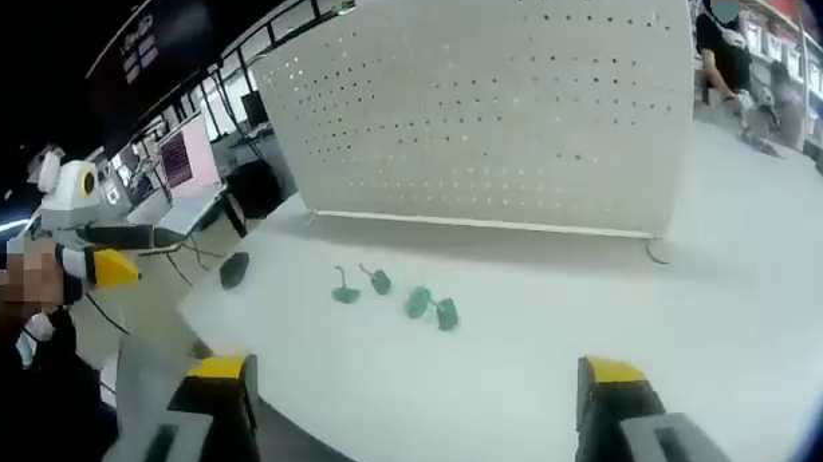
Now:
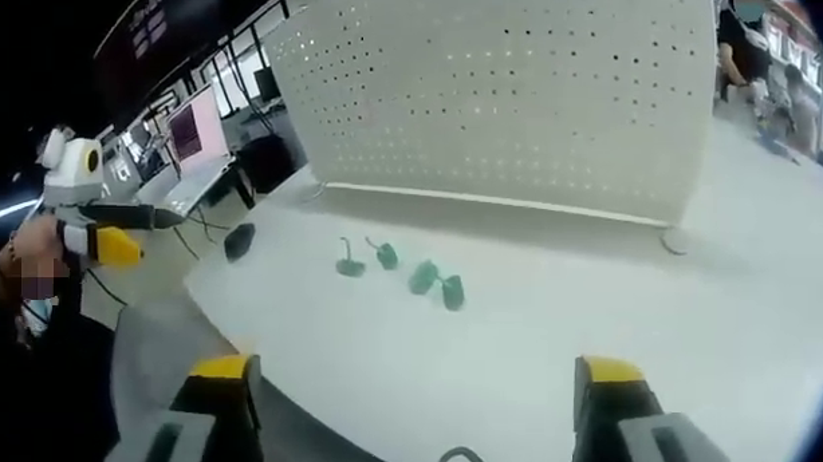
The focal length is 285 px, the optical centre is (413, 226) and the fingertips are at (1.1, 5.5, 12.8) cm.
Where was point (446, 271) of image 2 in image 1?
[439, 294]
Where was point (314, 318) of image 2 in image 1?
[312, 344]
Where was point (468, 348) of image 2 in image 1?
[464, 368]
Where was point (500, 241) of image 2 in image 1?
[491, 263]
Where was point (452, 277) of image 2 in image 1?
[445, 300]
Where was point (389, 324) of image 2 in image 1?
[386, 348]
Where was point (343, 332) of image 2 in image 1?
[342, 357]
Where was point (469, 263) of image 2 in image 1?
[462, 286]
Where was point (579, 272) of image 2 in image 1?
[568, 288]
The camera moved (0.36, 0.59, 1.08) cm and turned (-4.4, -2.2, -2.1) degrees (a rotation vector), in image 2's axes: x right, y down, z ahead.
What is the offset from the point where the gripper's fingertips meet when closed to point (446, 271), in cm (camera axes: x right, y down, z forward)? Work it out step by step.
In image 1: (439, 294)
Lens distortion: small
Corrected for the turn = (439, 294) rotated by (4.4, 2.2, 2.1) degrees = (448, 273)
Parallax in x = 448 - 446 = 2 px, too small to triangulate
Depth: about 35.3 cm
Right of the camera = (x - centre x) * depth / focal length = (446 - 413) * 35.3 / 285 = 4.1 cm
Down from the camera = (y - centre y) * depth / focal length = (271 - 226) * 35.3 / 285 = 5.6 cm
From the fingertips = (right, down, depth) - fingertips = (4.1, 5.6, 35.3) - (1.1, 5.5, 12.8) = (3.0, 0.1, 22.5) cm
Would the fingertips close on that exact spot? no
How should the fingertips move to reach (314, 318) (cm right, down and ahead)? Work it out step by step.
In image 1: (312, 344)
Lens distortion: too large to triangulate
Depth: about 33.7 cm
Right of the camera: about -12.8 cm
Down from the camera: about 11.8 cm
From the fingertips = (right, down, depth) - fingertips = (-12.8, 11.8, 33.7) - (1.1, 5.5, 12.8) = (-13.9, 6.3, 20.9) cm
Would the fingertips close on that exact spot? no
